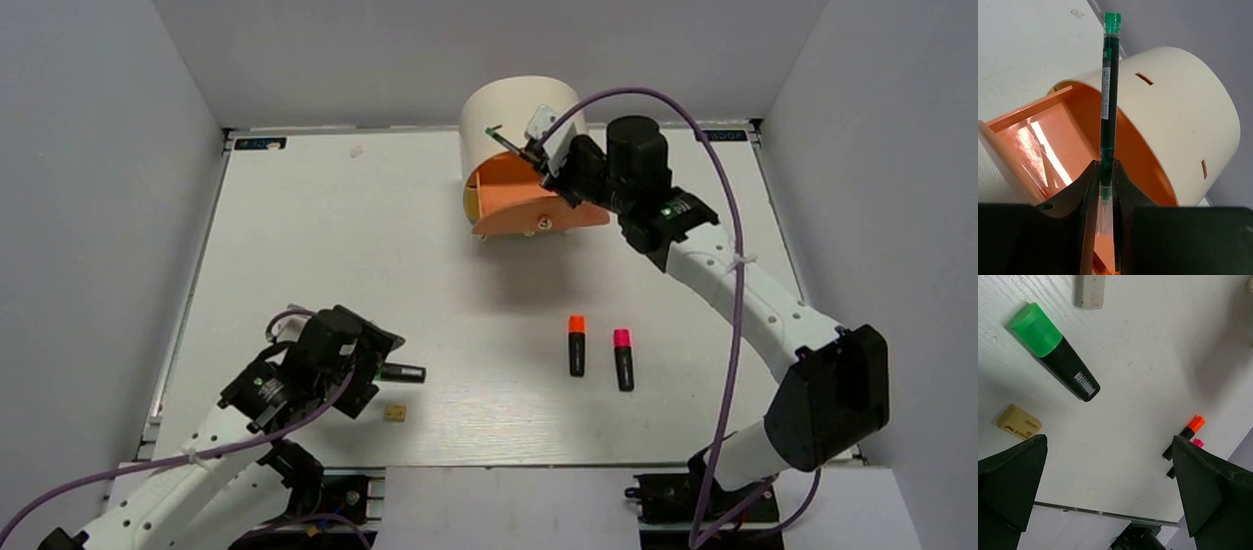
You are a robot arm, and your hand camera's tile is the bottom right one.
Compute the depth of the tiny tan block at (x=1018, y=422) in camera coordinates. ~19.8 cm
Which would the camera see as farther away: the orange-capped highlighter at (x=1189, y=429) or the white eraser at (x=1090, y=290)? the orange-capped highlighter
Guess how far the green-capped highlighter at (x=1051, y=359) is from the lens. ~18.6 cm
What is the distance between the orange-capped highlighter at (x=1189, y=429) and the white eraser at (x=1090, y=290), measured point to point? ~32.3 cm
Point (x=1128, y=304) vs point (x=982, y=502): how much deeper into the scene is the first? ~14.2 cm
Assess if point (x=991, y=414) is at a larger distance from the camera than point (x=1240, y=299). no
